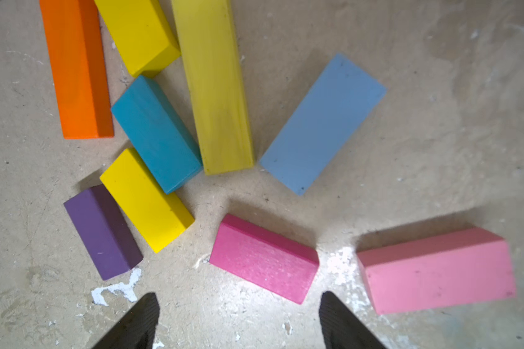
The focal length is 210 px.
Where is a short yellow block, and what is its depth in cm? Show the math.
Location: (140, 32)
Edge pixels: (114, 43), (166, 18)
Size in pixels = √((166 − 114)² + (43 − 18)²) = 58 px
Real size ≈ 3.2 cm
Distance from the camera = focal length × real size / size in pixels = 210 × 3.2 / 58 = 11.6 cm
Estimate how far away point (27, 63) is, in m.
0.151
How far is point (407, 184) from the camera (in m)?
0.112
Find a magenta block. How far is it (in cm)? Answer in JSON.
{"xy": [262, 258], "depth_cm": 12.2}
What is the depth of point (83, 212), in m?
0.146
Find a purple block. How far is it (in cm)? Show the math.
Location: (101, 232)
Edge pixels: (83, 190), (125, 272)
Size in pixels = √((125 − 83)² + (272 − 190)²) = 92 px
Real size ≈ 6.0 cm
Distance from the camera = focal length × real size / size in pixels = 210 × 6.0 / 92 = 13.7 cm
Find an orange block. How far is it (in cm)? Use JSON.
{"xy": [78, 71], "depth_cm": 12.7}
